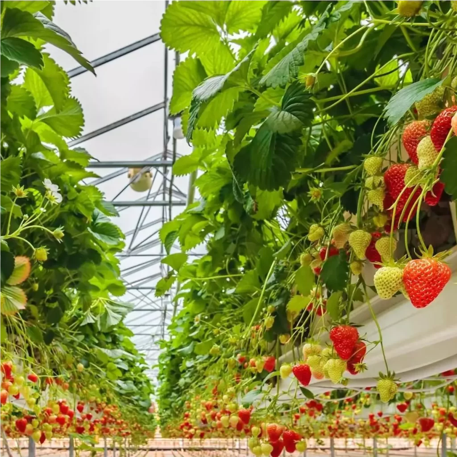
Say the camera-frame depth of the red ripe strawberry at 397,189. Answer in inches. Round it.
The depth is 28in.
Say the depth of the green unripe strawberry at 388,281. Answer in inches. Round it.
The depth is 25in.
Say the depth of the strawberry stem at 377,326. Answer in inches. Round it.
The depth is 31in.
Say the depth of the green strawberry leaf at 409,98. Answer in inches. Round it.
The depth is 26in.
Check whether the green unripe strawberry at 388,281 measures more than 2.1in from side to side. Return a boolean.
False
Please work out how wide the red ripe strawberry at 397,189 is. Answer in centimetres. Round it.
3cm or so.
